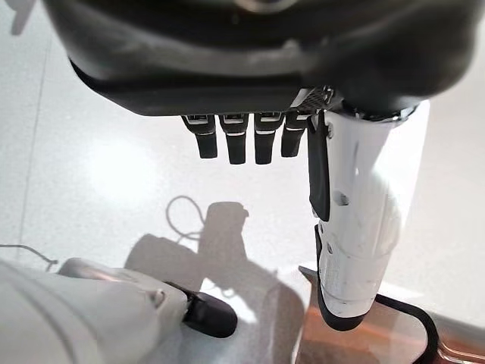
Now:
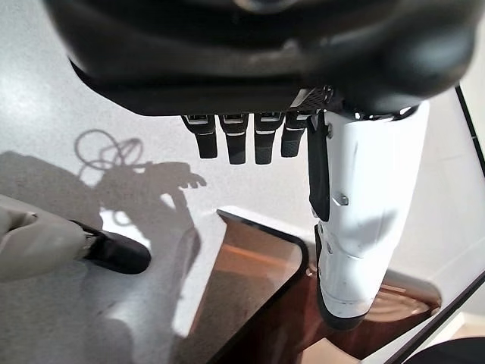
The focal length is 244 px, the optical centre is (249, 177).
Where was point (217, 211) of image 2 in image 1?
[299, 268]
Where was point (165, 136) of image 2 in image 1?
[244, 194]
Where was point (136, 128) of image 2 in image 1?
[219, 190]
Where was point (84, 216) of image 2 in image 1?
[178, 276]
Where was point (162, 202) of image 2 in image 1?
[244, 259]
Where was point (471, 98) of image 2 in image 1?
out of view
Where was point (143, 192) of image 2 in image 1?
[227, 250]
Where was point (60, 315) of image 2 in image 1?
out of view
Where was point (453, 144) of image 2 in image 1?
out of view
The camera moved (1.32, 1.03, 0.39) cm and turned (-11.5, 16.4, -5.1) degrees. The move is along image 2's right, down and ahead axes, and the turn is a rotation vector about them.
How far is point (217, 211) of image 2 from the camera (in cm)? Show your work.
In image 1: (299, 268)
Lens distortion: small
Without the rotation = (299, 268) rotated by (11.5, -16.4, 5.1) degrees = (222, 215)
Disparity in x = 222 − 217 = 5 px, too small to triangulate
Depth ≈ 58.4 cm
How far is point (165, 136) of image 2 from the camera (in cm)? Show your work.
In image 1: (244, 194)
Lens distortion: small
Without the rotation = (244, 194) rotated by (11.5, -16.4, 5.1) degrees = (172, 140)
Disparity in x = 172 − 165 = 7 px, too small to triangulate
Depth ≈ 57.0 cm
